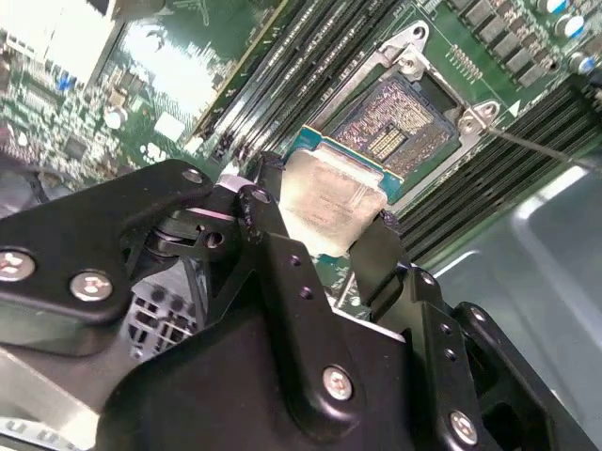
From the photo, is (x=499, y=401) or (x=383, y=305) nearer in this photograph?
(x=499, y=401)

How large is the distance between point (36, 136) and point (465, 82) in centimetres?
23.0

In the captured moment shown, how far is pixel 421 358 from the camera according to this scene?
0.269ft

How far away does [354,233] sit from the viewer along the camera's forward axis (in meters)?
0.150

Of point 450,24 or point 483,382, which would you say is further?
point 450,24

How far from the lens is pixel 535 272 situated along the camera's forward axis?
0.638 feet

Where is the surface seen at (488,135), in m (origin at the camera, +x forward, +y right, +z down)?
(0.199, 0.102, -0.047)

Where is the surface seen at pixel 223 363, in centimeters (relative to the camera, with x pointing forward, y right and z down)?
(6.3, -1.3, 2.4)

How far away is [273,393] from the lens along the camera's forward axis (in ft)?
0.206

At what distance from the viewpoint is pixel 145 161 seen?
0.212 meters

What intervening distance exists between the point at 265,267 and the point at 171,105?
0.471 ft

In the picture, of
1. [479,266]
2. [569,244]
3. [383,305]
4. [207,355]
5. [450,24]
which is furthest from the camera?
[479,266]

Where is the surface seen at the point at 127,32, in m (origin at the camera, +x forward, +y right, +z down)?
(0.173, -0.081, -0.090)

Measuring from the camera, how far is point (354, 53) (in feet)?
0.572

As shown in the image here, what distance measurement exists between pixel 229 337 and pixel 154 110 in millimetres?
163

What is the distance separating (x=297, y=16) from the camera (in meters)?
0.166

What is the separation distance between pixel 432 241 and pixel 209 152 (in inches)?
5.83

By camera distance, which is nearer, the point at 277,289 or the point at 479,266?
the point at 277,289

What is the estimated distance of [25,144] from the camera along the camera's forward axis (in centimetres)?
20.7

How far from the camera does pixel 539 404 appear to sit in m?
0.085

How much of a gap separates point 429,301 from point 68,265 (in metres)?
0.091

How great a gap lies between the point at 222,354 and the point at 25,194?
23.0cm

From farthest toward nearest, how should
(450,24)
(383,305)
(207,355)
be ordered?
(450,24)
(383,305)
(207,355)
